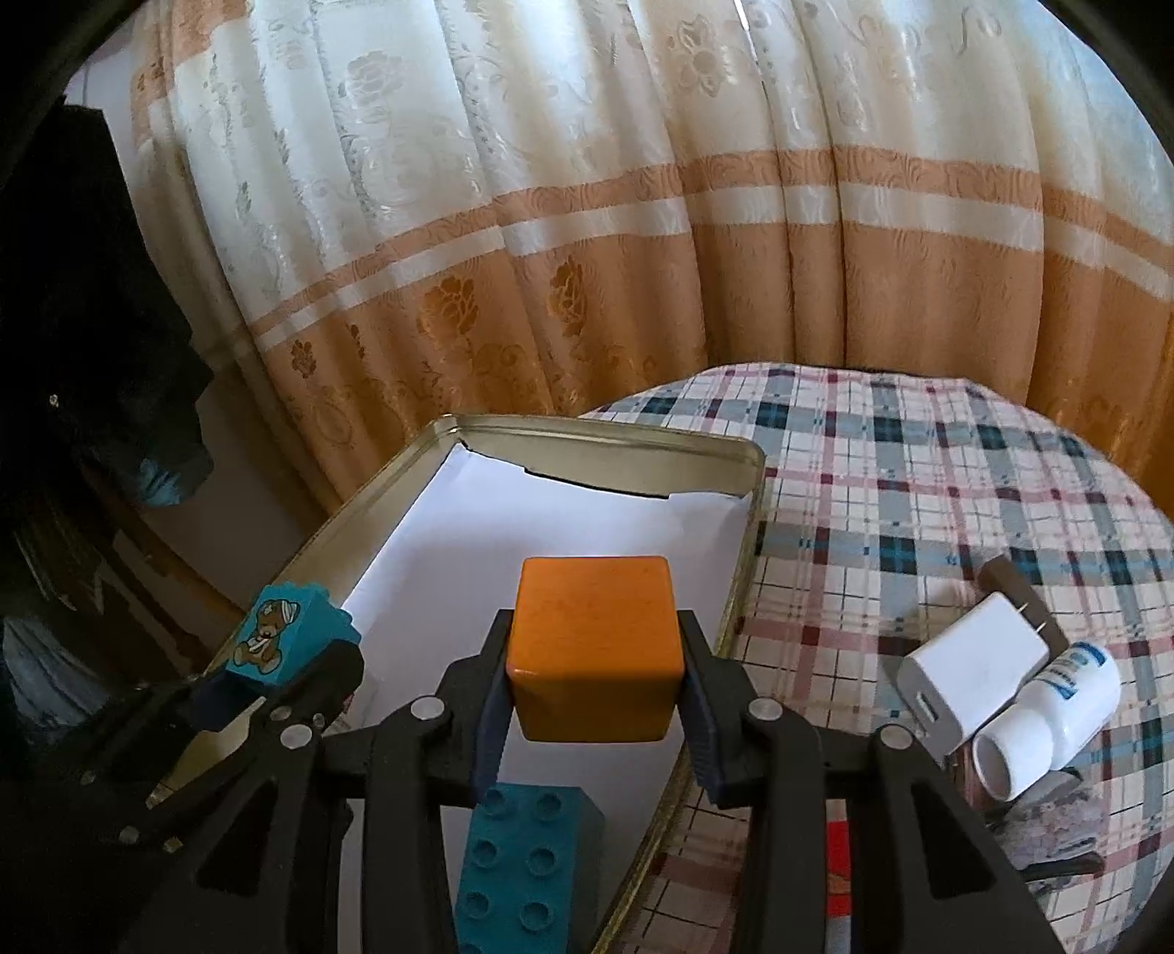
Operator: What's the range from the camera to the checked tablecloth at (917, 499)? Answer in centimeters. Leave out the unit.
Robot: 20.6
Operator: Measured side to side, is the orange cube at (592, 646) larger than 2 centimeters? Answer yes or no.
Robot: Yes
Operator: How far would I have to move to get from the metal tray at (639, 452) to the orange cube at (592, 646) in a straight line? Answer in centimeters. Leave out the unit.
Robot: 15.0
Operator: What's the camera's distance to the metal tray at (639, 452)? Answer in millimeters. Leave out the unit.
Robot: 232
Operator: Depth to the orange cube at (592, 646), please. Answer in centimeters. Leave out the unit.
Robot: 9.6
